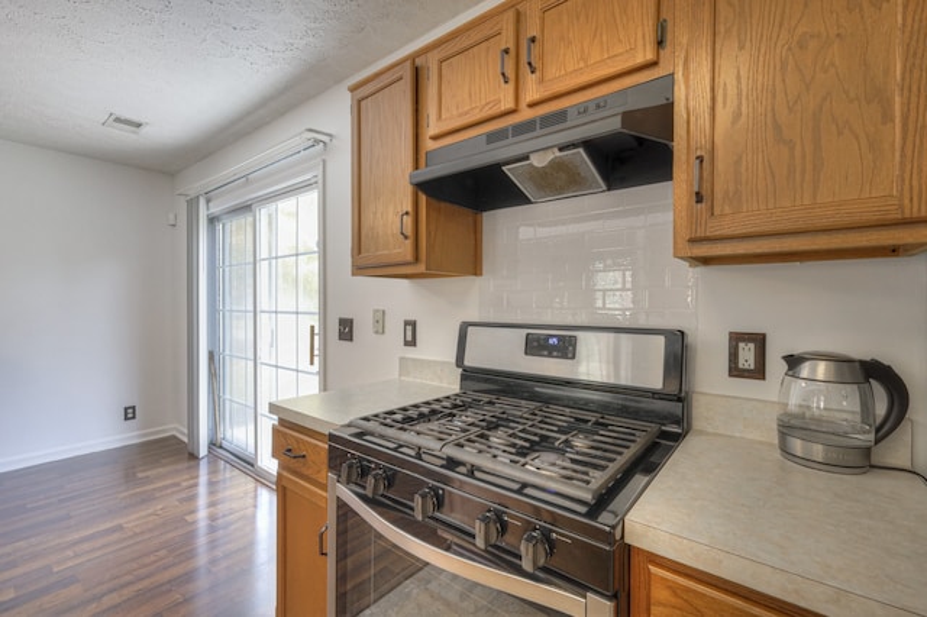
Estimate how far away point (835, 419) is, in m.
0.91
